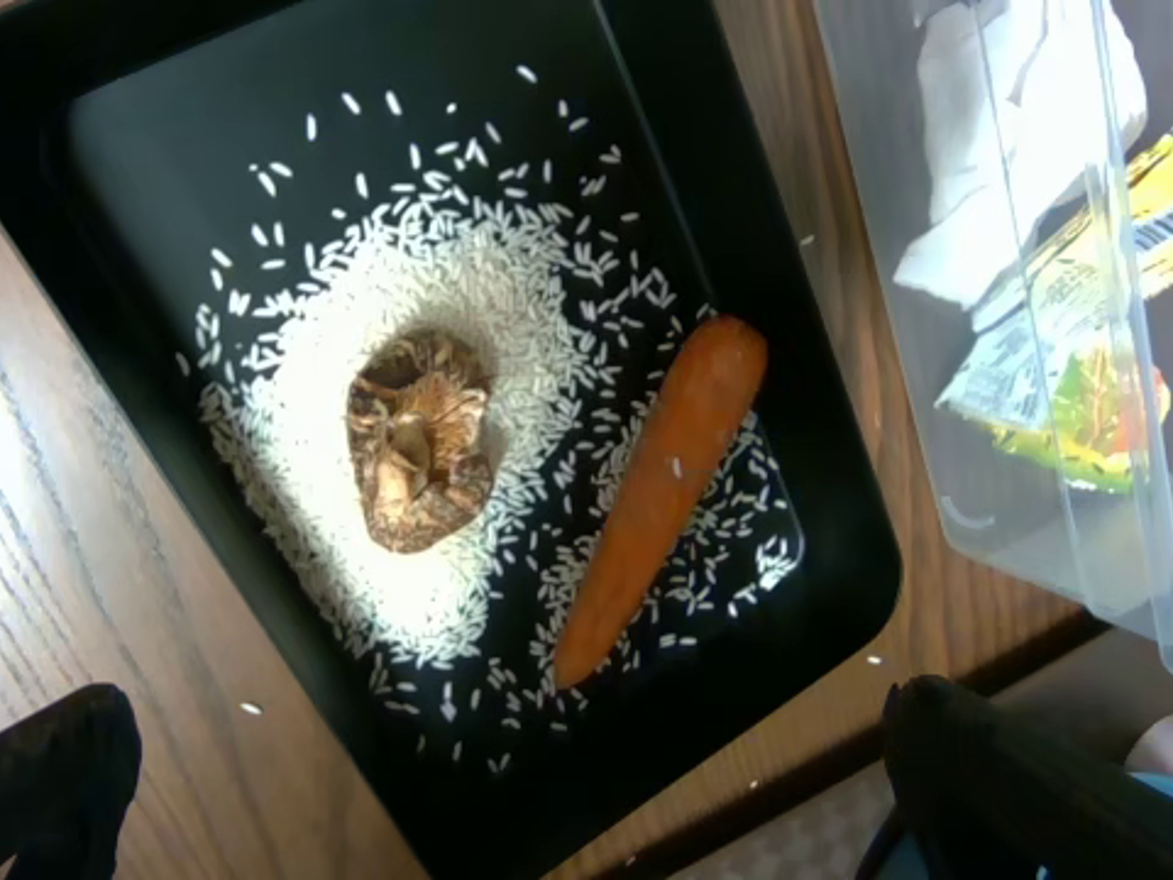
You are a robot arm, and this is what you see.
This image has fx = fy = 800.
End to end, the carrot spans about 0.135 m.
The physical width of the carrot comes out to 0.025 m.
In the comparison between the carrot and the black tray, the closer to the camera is the black tray.
